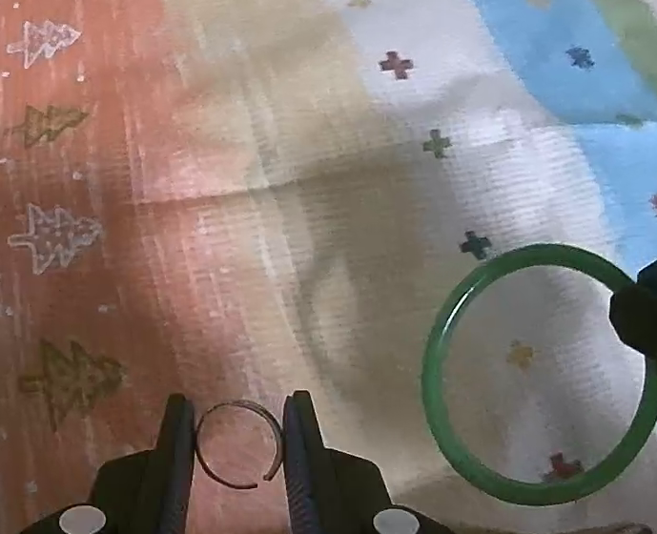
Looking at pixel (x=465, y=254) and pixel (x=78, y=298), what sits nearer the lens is pixel (x=78, y=298).
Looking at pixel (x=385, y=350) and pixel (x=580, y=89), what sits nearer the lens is pixel (x=385, y=350).
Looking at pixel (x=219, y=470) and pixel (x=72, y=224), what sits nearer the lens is pixel (x=219, y=470).
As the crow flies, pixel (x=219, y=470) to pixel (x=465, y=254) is 148mm.
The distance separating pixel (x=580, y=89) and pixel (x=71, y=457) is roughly 348mm.
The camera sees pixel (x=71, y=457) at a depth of 194mm.
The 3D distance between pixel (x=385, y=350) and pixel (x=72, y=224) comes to 146mm.
